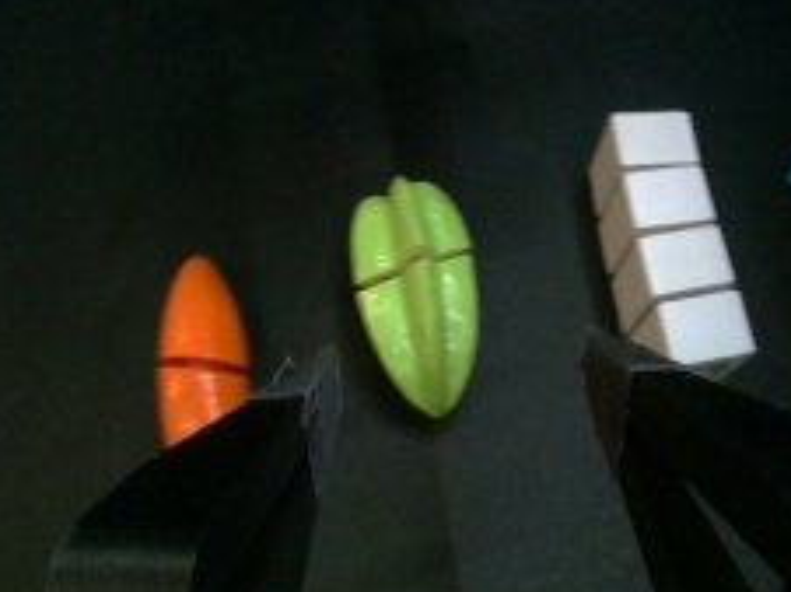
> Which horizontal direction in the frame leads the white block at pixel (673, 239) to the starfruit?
left
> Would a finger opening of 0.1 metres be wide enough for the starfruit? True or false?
true
